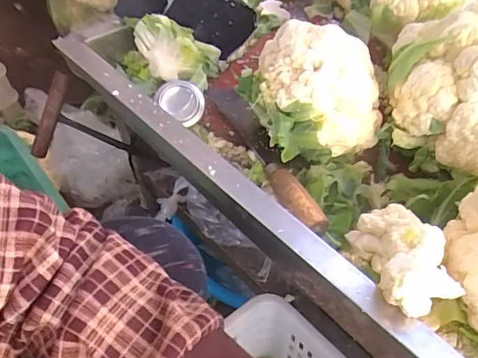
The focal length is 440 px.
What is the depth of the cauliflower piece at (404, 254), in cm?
40.9
